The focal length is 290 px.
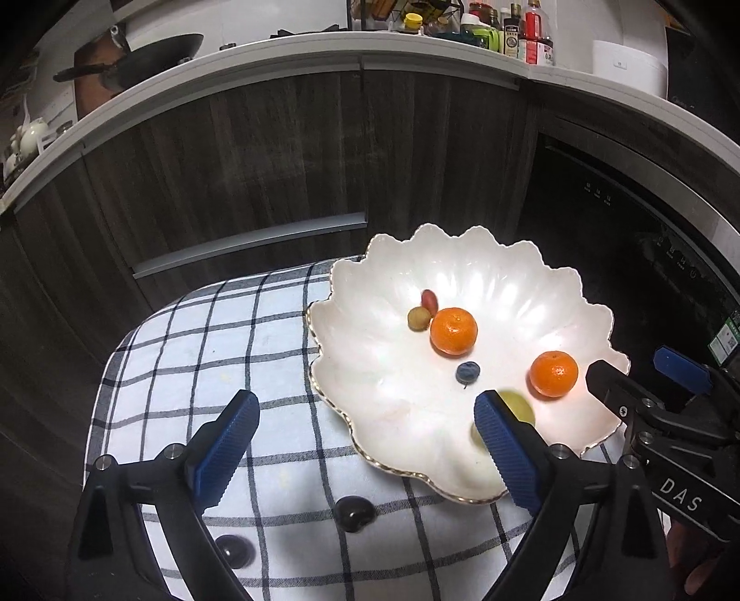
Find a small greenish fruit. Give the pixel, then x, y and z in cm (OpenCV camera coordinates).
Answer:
(418,318), at (5.3, 0.4, 28.3)

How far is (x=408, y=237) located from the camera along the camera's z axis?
66.9cm

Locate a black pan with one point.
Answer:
(153, 50)

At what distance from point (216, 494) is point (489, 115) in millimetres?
709

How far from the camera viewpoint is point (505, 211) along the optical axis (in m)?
0.664

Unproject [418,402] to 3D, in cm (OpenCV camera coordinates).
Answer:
(4.4, 7.5, 23.1)

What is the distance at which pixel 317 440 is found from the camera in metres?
0.217

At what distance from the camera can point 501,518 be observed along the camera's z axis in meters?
0.159

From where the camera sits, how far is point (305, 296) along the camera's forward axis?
1.091ft

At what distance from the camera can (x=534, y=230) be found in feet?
1.959

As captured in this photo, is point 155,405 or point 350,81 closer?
point 155,405

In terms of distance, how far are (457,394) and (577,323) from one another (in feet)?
0.500

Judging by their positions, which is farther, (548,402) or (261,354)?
(261,354)

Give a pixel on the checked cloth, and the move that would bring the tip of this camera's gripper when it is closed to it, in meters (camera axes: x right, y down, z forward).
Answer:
(277, 323), offset (-0.099, -0.025, 0.174)

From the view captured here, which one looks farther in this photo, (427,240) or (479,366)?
(427,240)

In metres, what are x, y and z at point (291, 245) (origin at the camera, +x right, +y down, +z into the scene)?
(-0.166, -0.154, 0.600)

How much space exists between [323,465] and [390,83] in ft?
1.926

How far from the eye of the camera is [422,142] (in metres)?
0.499

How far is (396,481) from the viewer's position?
0.191 meters

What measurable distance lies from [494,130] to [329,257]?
0.495 m

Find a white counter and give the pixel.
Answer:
(287, 50)
